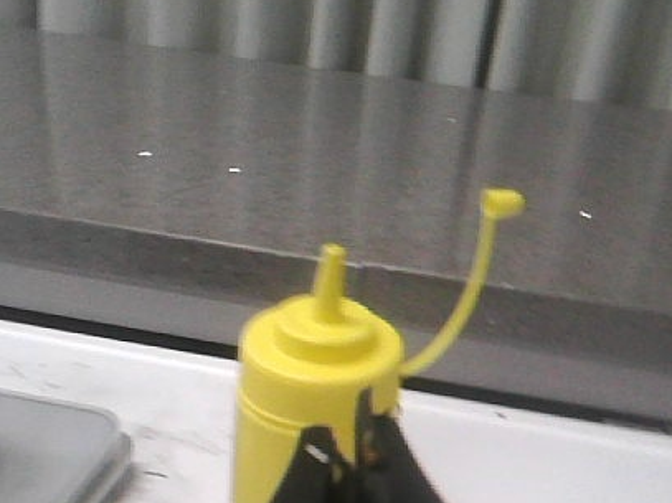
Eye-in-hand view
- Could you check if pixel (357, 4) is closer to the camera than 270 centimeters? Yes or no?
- yes
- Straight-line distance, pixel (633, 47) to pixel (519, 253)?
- roughly 59.9 centimeters
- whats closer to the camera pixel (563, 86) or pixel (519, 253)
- That's pixel (519, 253).
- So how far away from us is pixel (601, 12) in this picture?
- I'd say 101.5 centimeters.
